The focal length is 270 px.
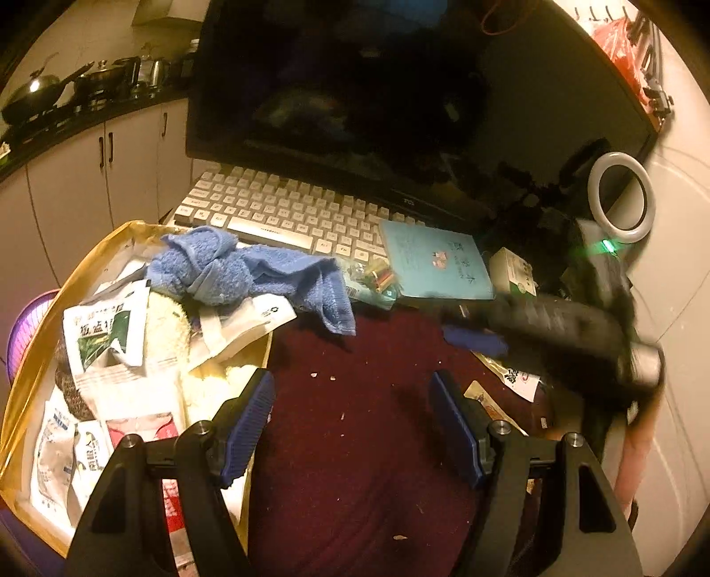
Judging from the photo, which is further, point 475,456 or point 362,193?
point 362,193

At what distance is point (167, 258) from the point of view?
17.0cm

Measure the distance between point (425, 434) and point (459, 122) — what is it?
37.3 cm

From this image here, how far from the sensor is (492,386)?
11.04 inches

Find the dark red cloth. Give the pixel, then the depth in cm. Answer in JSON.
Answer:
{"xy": [355, 444], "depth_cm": 19.1}

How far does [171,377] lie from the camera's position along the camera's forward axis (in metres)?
0.137

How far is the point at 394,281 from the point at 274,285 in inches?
5.64

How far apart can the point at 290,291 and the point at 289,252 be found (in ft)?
0.126

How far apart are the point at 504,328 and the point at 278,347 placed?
18.0 cm

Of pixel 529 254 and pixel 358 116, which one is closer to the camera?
pixel 358 116

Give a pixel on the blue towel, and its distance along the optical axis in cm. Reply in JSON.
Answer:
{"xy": [249, 271], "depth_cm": 20.8}

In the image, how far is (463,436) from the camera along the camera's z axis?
7.5 centimetres

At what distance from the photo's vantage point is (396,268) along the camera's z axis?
326 millimetres

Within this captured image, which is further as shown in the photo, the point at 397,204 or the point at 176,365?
the point at 397,204

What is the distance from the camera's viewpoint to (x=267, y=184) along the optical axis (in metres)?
0.344

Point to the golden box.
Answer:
(77, 274)

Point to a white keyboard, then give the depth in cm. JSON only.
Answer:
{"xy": [275, 209], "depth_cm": 32.4}

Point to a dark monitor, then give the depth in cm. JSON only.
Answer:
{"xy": [377, 89], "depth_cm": 27.4}

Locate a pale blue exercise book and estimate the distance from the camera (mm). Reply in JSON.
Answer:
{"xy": [435, 262], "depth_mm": 352}

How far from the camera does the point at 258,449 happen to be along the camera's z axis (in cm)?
16.4

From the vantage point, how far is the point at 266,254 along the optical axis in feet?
0.738

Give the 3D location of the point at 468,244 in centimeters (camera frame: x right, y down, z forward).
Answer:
(18.1, -8.2, 39.4)

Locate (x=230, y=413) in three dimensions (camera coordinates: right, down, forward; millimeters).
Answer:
(-41, 39, 79)
